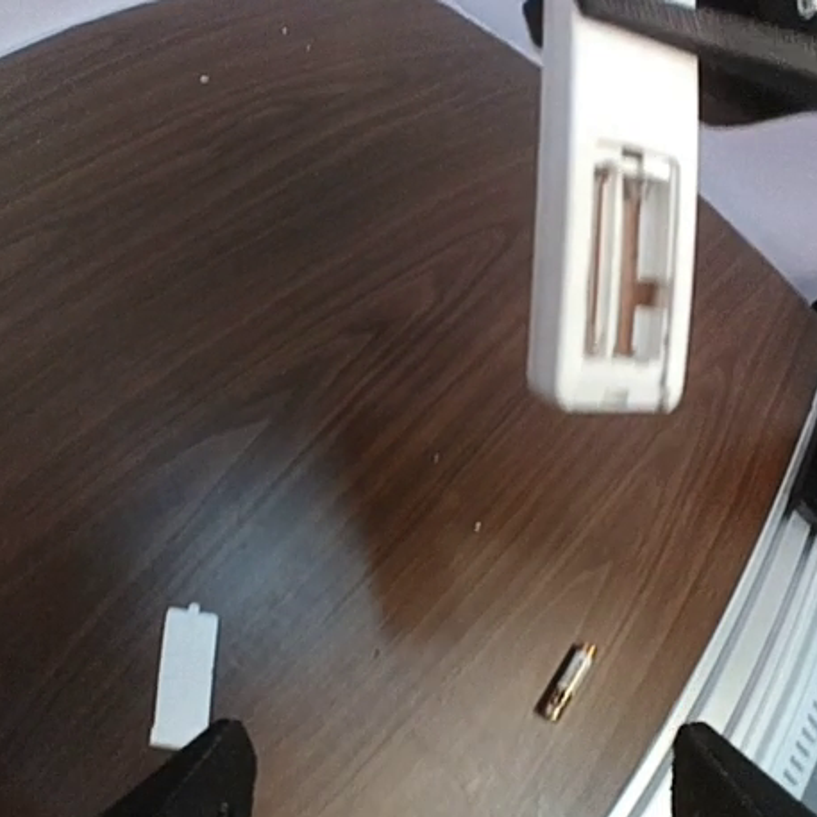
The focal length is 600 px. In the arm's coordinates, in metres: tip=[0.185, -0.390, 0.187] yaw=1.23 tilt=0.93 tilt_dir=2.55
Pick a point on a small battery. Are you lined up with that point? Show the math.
Small battery: pixel (580, 656)
Where the gripper would land if lowered vertically: (329, 735)
Gap right in the picture ≈ 0.126 m
Gap up in the picture ≈ 0.043 m
Picture right, in the arm's axes = (cos(yaw), sin(yaw)) = (cos(1.23), sin(1.23)) = (0.334, 0.942)
Picture up, in the arm's axes = (-sin(yaw), cos(yaw)) = (-0.942, 0.334)
Move = gap right × picture right + gap up × picture up = 0.126 × (0.334, 0.942) + 0.043 × (-0.942, 0.334) = (0.002, 0.133) m
Goal = tip + move = (0.185, -0.390) + (0.002, 0.133) = (0.187, -0.257) m
Distance to move = √(0.002² + 0.133²) = 0.133 m
Lined up (within 0.02 m)? 0.133 ≥ 0.02, so no
